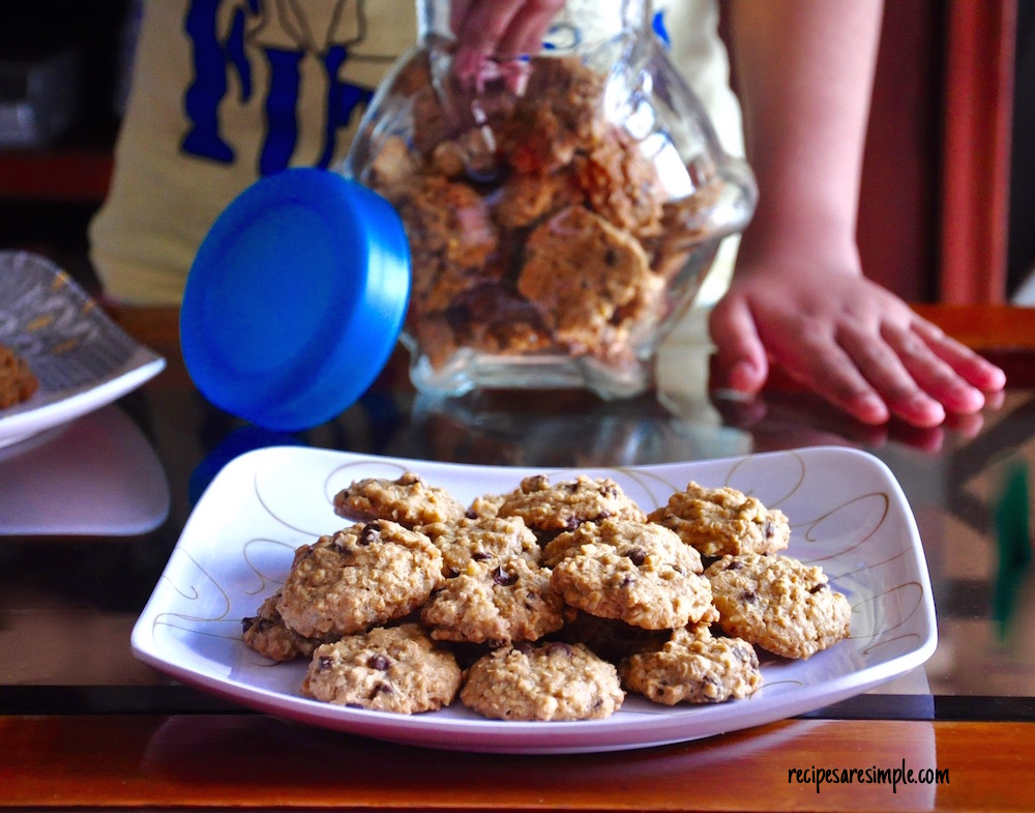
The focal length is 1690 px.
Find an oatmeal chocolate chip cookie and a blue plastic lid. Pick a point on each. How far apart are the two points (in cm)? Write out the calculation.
Oatmeal chocolate chip cookie: pixel (634, 576), depth: about 50.7 cm
Blue plastic lid: pixel (296, 299), depth: about 69.8 cm
Offset in the image plane: about 15.9 cm
Depth offset = 69.8 - 50.7 = 19.1 cm
Straight-line distance = sqrt(offset in the image plane^2 + depth offset^2) = sqrt(15.9^2 + 19.1^2) = 24.9 cm
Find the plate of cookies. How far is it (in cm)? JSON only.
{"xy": [541, 596], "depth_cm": 51.8}
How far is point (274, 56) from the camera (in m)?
0.917
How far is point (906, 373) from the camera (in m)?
0.765
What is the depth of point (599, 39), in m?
0.710
